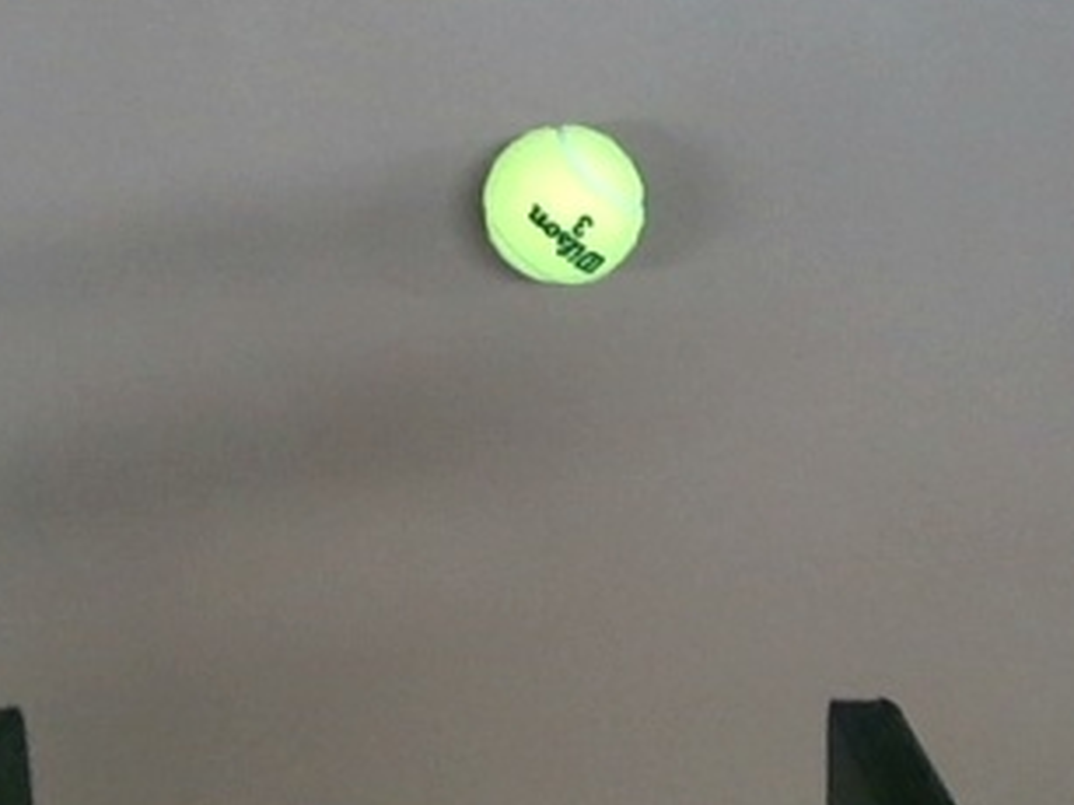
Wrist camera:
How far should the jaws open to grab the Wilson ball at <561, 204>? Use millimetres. About 69 millimetres, judging by the image.
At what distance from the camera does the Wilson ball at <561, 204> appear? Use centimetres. 55.8 centimetres from the camera.
